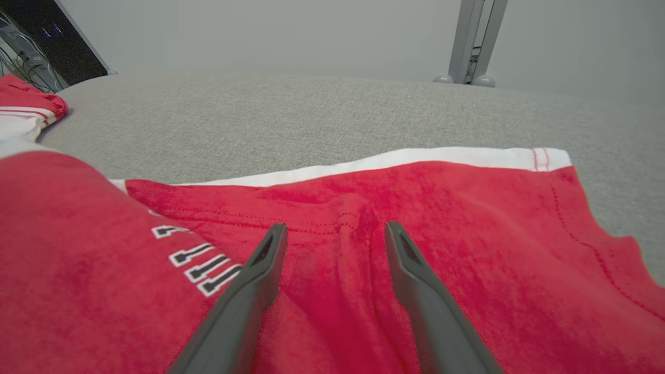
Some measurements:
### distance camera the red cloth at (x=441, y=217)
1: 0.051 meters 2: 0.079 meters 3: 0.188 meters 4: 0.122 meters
4: 0.122 meters

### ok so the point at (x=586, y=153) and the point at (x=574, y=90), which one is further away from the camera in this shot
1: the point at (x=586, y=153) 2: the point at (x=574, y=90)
2: the point at (x=574, y=90)

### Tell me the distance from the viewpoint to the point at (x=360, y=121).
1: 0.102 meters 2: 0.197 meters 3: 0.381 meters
2: 0.197 meters

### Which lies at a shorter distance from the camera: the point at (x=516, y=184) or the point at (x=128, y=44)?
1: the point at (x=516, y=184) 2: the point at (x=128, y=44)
1: the point at (x=516, y=184)

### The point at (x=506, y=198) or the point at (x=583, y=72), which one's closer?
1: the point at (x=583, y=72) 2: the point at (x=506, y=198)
2: the point at (x=506, y=198)

